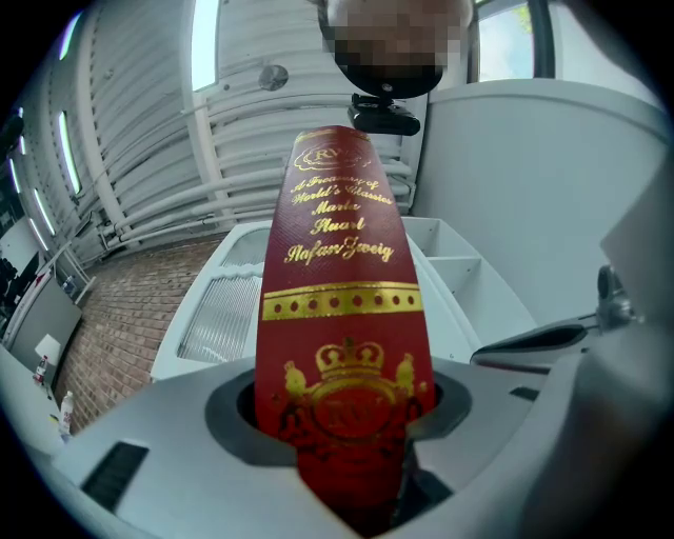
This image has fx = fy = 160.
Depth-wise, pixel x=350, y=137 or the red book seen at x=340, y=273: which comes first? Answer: The red book seen at x=340, y=273
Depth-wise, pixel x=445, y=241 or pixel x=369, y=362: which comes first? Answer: Pixel x=369, y=362
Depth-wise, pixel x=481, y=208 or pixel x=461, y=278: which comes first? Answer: Pixel x=461, y=278
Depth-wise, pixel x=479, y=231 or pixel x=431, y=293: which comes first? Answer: Pixel x=431, y=293
